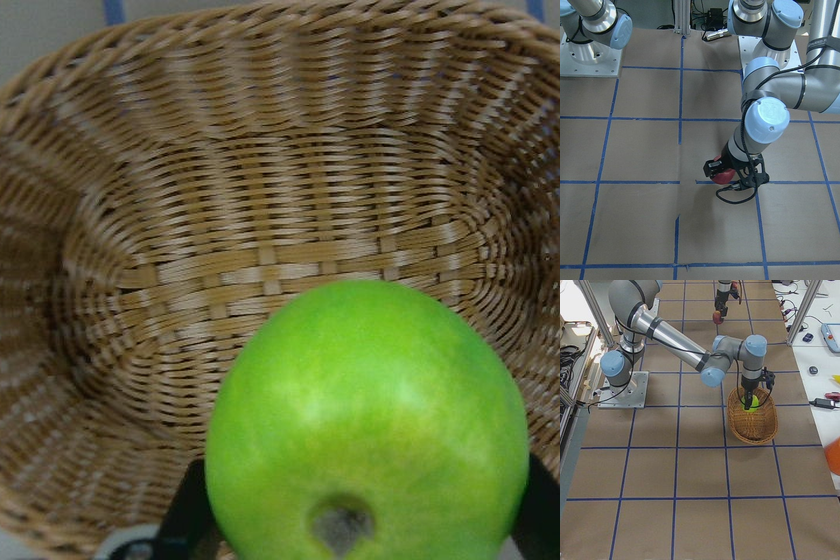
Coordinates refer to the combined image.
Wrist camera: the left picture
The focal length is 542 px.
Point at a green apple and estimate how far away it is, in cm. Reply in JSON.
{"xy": [364, 426], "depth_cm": 12.0}
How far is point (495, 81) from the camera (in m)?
0.27
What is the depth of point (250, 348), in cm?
14.1
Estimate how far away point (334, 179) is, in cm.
29.5
